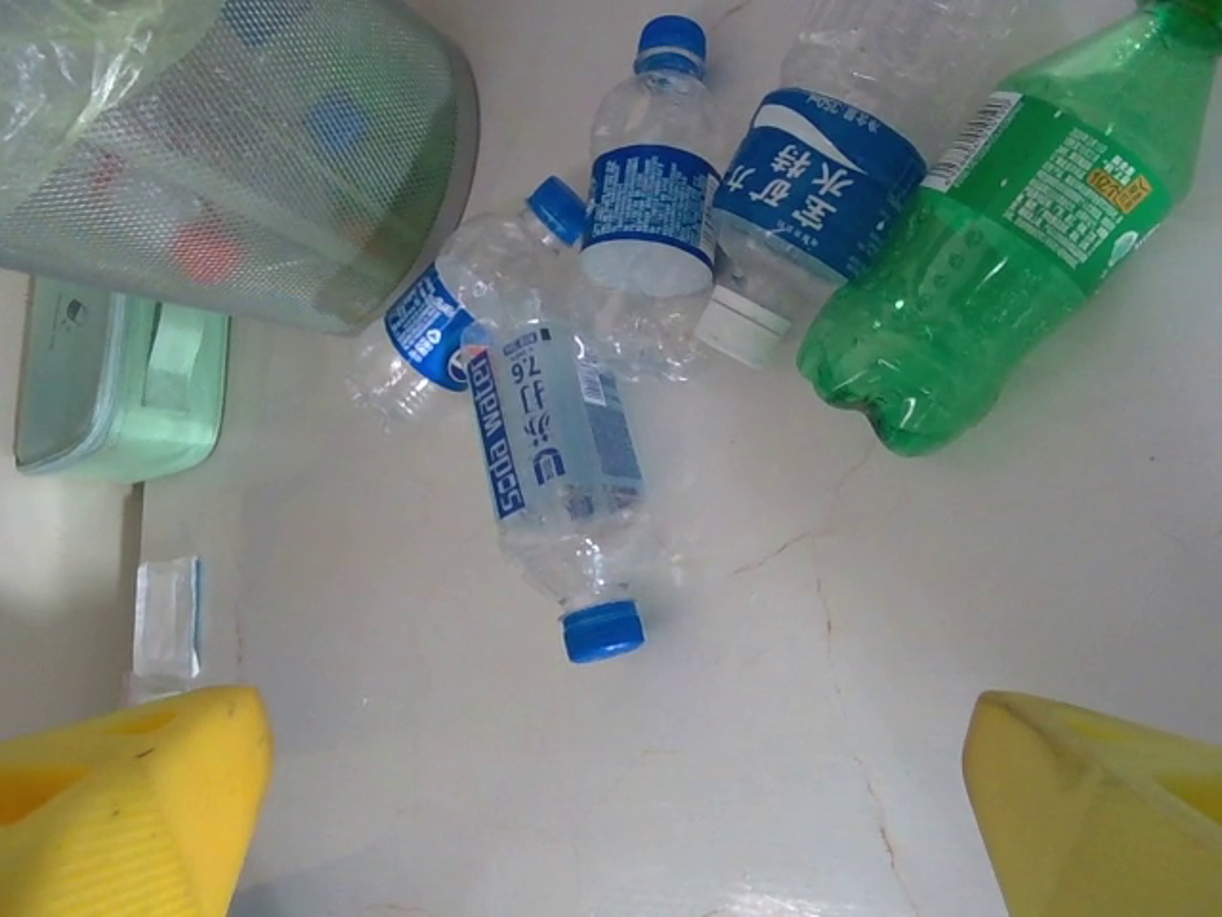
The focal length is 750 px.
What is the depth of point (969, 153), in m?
0.21
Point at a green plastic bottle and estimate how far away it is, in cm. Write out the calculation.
Location: (974, 251)
Endpoints: (952, 142), (1109, 273)
Size in the image = √((1109 - 952)² + (273 - 142)²) = 204 px
Real size ≈ 5.7 cm
Distance from the camera = focal length × real size / size in the image = 750 × 5.7 / 204 = 21.0 cm
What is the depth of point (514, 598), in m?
0.38
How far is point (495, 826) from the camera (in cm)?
37.2
